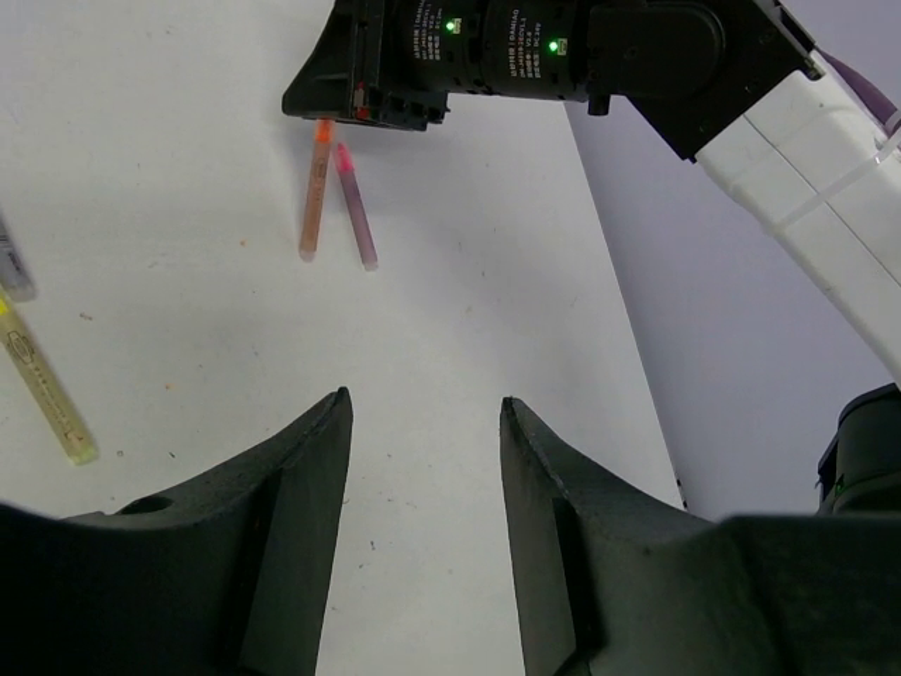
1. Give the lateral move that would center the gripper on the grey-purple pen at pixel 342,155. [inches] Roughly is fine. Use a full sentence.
The side offset from the fingertips to the grey-purple pen at pixel 342,155 works out to 3 inches left.
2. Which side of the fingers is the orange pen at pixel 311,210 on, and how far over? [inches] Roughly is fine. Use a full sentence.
For the fingers to line up with the orange pen at pixel 311,210, the hand should shift 4 inches left.
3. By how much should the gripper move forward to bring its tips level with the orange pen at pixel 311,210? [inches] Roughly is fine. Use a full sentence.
The fingertips would draw level with the orange pen at pixel 311,210 after a forward move of 10 inches.
